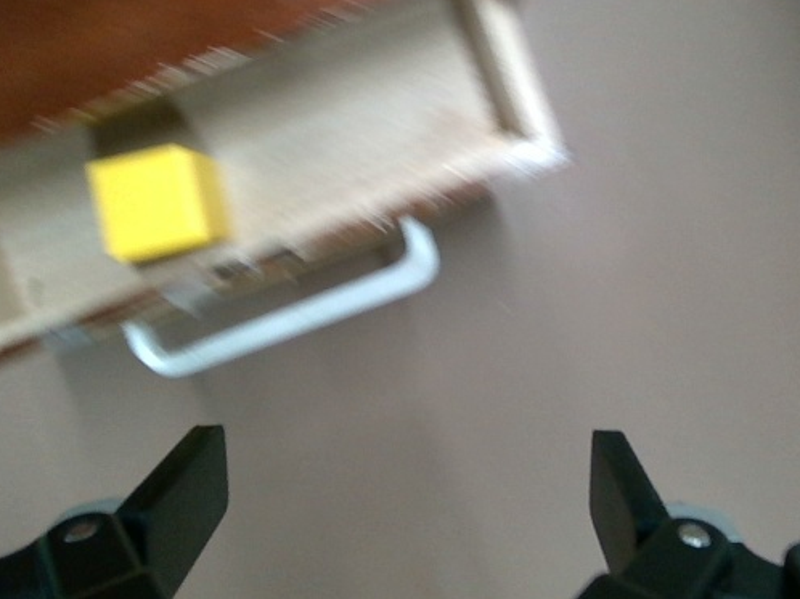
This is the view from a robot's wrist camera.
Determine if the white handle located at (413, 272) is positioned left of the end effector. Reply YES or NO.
YES
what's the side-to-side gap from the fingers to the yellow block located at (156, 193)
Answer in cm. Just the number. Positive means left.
14.2
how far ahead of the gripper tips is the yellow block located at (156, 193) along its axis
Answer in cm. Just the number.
16.5
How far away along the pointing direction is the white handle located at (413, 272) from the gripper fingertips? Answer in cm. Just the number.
18.3
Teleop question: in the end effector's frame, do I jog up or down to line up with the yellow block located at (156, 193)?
up
